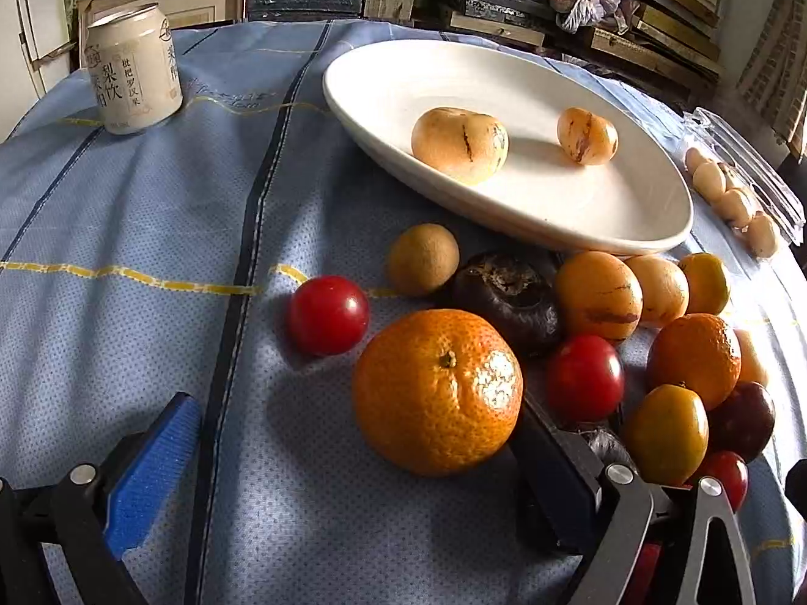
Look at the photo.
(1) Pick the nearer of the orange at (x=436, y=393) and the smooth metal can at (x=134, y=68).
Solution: The orange.
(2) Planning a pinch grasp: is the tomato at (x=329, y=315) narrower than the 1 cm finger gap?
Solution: No.
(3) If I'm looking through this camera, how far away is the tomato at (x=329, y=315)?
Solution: 11.6 cm.
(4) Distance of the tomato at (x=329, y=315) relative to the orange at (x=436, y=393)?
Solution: 4.4 cm.
